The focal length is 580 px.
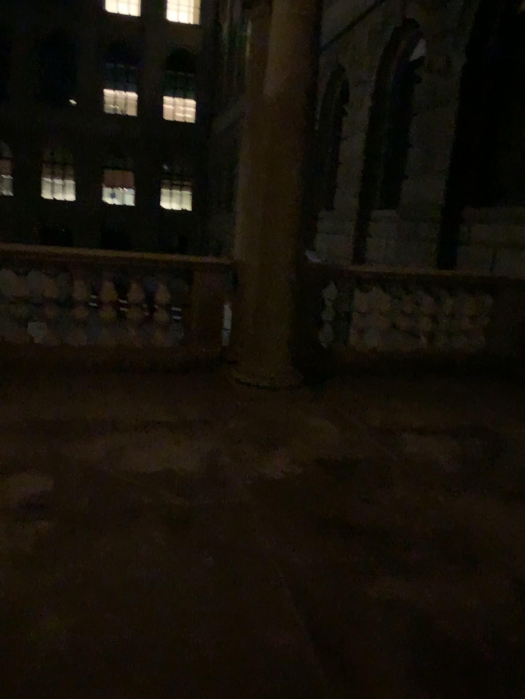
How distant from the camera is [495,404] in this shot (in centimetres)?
474

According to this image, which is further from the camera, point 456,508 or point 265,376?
point 265,376

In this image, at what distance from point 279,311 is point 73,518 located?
2294 millimetres

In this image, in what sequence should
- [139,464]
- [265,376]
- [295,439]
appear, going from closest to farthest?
[139,464] < [295,439] < [265,376]

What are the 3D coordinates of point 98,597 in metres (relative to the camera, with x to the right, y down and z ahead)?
(-0.56, 0.88, 1.99)

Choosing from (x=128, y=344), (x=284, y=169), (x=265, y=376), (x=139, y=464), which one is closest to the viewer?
(x=139, y=464)

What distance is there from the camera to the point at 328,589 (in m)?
2.15

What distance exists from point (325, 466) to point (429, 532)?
757mm

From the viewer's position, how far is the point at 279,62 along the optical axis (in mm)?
4004

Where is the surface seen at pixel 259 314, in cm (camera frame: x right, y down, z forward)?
(-1, -21, 441)

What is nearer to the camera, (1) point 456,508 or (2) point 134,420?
(1) point 456,508

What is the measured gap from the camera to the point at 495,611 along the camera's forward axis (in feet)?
6.90

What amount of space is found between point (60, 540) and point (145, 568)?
39 cm

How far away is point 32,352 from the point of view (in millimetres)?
4742

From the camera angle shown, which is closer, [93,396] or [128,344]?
[93,396]

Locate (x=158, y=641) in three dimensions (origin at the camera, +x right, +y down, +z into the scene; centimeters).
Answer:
(-32, 94, 181)

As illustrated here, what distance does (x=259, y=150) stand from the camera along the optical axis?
14.3 feet

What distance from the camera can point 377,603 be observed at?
209 centimetres

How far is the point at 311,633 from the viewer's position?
1.91 meters

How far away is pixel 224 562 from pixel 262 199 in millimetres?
2832

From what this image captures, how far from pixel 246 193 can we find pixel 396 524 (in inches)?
119

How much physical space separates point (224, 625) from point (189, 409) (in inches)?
85.4

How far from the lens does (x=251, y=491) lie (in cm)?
289
